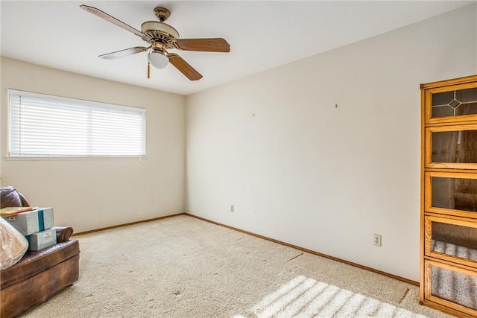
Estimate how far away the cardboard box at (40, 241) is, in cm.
210.2
